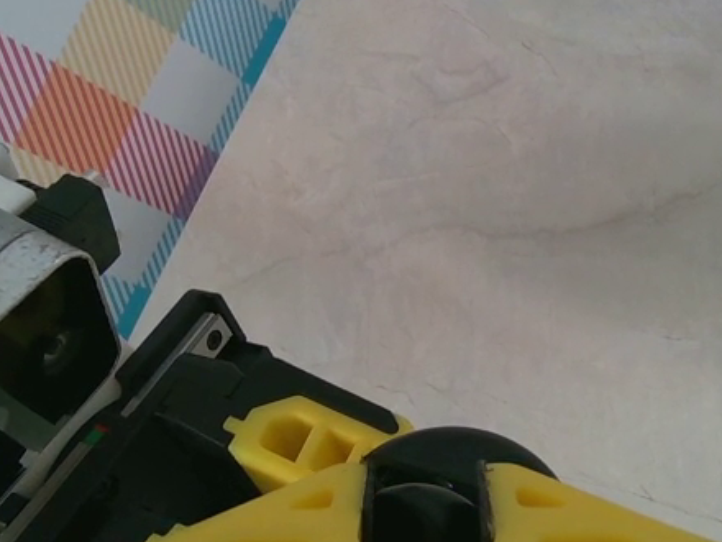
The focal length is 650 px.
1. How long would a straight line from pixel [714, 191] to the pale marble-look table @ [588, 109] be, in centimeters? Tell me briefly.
10.4 centimeters or so.
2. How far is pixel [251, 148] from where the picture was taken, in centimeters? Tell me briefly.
65.6 centimeters from the camera.
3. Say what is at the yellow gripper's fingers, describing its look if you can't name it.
A rounded black object
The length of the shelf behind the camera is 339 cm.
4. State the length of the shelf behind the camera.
339 cm
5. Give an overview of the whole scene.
A yellow and black gripper is at the bottom of the view, with a rounded black object between its yellow parts. Most of the scene is an empty, pale marble-look surface. A colourful checked pattern shows in the upper left, above some dark and metallic equipment.
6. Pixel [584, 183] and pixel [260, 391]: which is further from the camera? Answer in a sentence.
Pixel [584, 183] sits farther back.
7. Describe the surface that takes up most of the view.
It is a pale, pinkish-beige surface with faint marble-like veining.
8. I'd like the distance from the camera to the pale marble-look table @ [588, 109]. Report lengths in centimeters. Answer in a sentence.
It's about 40.0 centimeters away.
